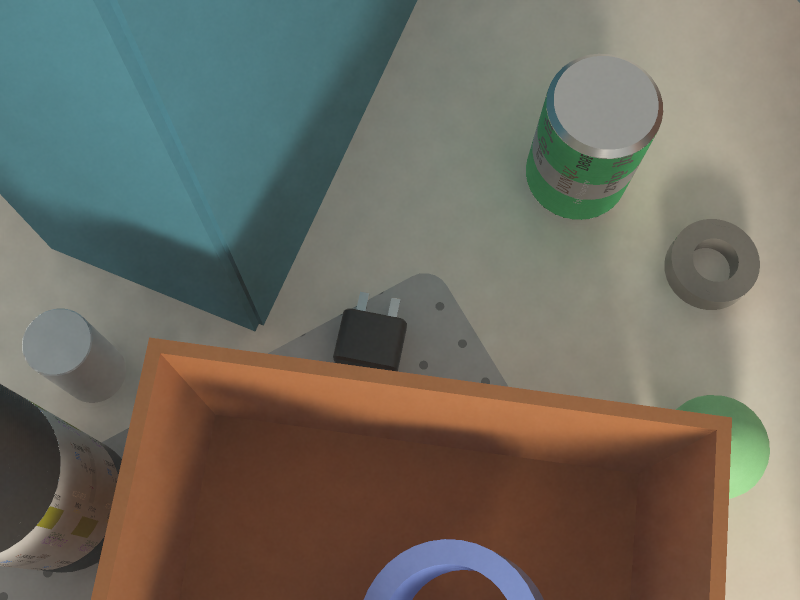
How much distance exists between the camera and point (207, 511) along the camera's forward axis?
64.9 cm

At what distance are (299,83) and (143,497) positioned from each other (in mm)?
240

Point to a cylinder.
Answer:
(73, 355)

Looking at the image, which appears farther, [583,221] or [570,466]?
[583,221]

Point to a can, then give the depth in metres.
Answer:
[592,135], 0.617 metres

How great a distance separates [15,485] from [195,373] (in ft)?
0.399

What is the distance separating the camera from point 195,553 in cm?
64.1

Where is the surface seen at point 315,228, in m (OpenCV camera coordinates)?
(-0.061, -0.051, 0.715)

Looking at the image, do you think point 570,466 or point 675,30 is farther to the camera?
point 675,30

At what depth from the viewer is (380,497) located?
653mm

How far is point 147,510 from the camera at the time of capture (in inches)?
20.70

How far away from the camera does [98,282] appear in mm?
701

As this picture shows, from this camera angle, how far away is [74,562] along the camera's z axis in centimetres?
60.6

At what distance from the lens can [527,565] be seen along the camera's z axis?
64.1 cm

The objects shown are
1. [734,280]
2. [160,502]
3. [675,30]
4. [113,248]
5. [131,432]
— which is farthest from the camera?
[675,30]

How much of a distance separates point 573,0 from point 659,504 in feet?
1.310

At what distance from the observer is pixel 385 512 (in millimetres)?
650

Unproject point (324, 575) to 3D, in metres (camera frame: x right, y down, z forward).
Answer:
(-0.049, 0.177, 0.638)

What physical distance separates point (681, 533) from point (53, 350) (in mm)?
381
